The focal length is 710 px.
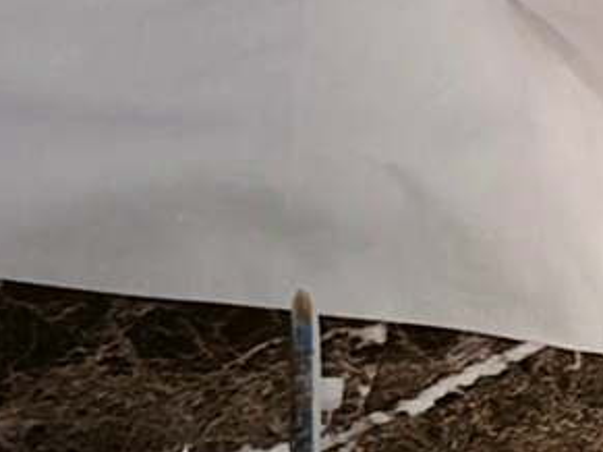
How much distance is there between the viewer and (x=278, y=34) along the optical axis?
0.708 ft

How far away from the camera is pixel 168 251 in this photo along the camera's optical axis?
19.9 cm

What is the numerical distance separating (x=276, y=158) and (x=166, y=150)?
0.032 m

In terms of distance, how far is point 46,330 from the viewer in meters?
0.191

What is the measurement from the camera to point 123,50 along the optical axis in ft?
0.713

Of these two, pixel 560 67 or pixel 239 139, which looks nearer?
pixel 239 139

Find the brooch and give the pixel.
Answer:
(301,388)

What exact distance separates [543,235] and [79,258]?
0.139 metres

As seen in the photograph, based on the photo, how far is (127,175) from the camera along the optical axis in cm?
19.8

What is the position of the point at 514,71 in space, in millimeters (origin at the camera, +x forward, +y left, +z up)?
(222, -70, 49)

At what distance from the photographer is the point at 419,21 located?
223 mm

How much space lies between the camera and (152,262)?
19.9 centimetres

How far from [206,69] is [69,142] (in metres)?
0.047

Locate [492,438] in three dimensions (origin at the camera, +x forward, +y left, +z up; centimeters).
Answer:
(20.8, -5.8, -6.6)

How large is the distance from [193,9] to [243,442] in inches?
5.41

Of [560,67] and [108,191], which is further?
[560,67]

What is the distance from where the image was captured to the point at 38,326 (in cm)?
19.0
